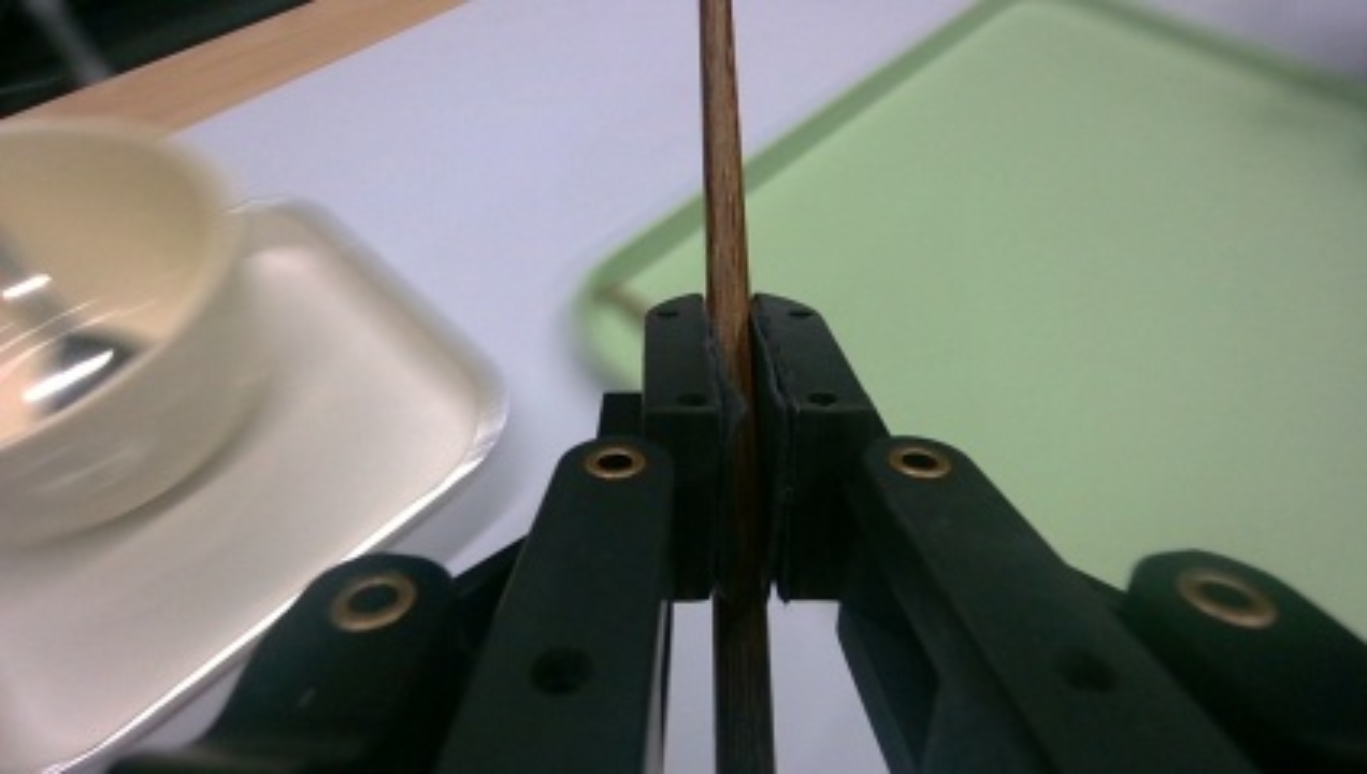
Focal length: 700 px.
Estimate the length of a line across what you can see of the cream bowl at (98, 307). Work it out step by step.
Real size ~ 11.0 cm
Edge pixels: (127, 130), (127, 511)
Size in the image = 511 - 130 = 381 px
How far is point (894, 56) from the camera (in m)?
0.367
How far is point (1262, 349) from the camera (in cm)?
25.6
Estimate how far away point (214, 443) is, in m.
0.191
